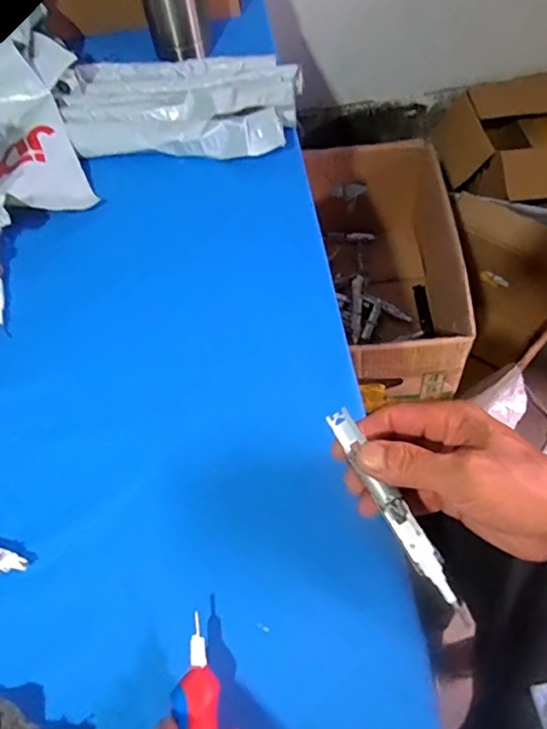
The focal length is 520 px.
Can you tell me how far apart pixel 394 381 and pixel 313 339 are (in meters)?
0.34

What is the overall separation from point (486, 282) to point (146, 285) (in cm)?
85.4

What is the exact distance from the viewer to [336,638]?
0.35 meters

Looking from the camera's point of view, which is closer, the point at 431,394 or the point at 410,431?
the point at 410,431

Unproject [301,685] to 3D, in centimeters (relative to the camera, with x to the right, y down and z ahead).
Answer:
(1.8, 20.3, 33.2)

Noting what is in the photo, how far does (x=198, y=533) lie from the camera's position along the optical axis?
0.39 m

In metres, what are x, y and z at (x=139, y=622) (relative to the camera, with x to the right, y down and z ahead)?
(-0.092, 0.177, 0.361)

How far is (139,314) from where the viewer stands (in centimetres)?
50.7

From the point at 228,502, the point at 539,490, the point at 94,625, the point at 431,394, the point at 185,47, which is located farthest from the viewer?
the point at 431,394

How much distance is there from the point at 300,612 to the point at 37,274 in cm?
39.6

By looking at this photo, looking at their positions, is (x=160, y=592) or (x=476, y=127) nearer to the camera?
(x=160, y=592)

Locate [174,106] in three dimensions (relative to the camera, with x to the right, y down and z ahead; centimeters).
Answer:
(-11.1, -28.9, 58.8)

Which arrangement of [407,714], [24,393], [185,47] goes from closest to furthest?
[407,714] < [24,393] < [185,47]

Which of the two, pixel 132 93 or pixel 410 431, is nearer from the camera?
pixel 410 431

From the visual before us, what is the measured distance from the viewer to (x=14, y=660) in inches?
13.78

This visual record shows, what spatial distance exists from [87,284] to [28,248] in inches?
3.16

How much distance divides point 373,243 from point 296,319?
2.048 ft

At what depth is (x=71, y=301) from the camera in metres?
0.51

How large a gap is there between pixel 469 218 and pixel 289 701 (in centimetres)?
99.0

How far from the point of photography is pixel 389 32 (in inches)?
44.31

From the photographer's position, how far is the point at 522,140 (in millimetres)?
1142

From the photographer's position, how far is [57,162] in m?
0.56

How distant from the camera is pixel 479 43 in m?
1.17
